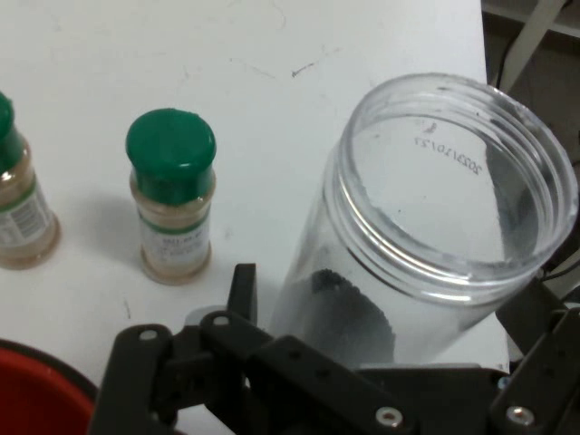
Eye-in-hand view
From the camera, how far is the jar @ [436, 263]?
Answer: roughly 5.2 in
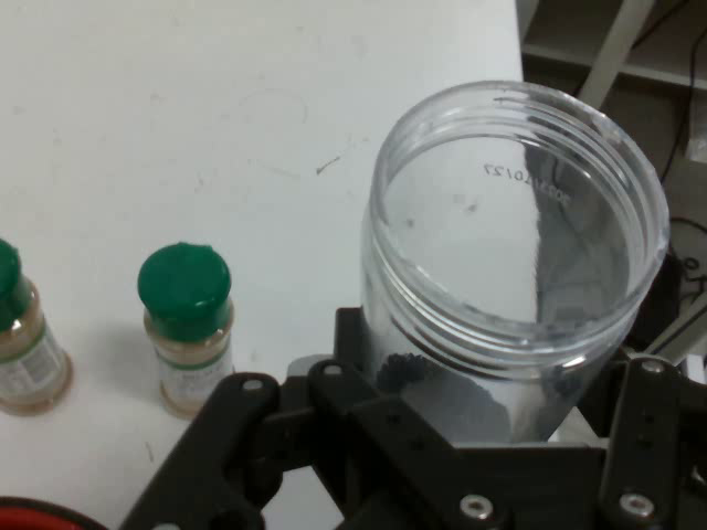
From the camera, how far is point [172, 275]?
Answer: roughly 10.4 in
